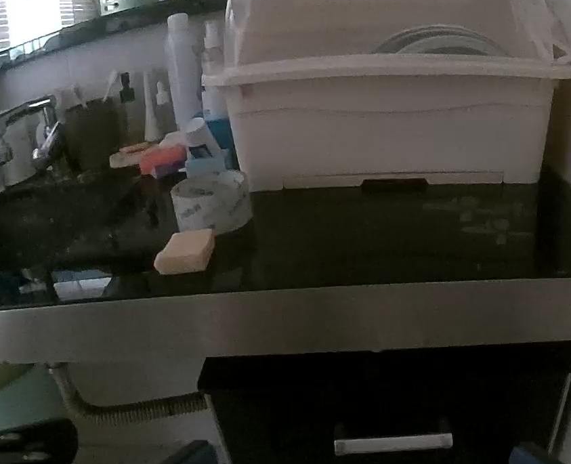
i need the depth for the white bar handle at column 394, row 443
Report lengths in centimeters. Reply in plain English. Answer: The estimated depth of the white bar handle at column 394, row 443 from the camera is 54.2 centimetres.
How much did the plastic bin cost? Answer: Can't tell from the photo.
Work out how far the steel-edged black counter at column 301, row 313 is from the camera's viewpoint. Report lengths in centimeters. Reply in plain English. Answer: Looking through the camera, the steel-edged black counter at column 301, row 313 is about 42.3 centimetres away.
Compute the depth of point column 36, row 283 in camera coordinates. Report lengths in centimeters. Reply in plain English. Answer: Point column 36, row 283 sits 49.7 centimetres from the camera.
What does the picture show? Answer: A dark, glossy counter with a pale edge holds a large whitish plastic bin, a roll of tape, a small tan block and assorted bottles near a faucet, above a black drawer.
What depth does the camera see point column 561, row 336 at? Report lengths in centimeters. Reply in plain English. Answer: Point column 561, row 336 appears at a camera distance of 40.6 centimetres.
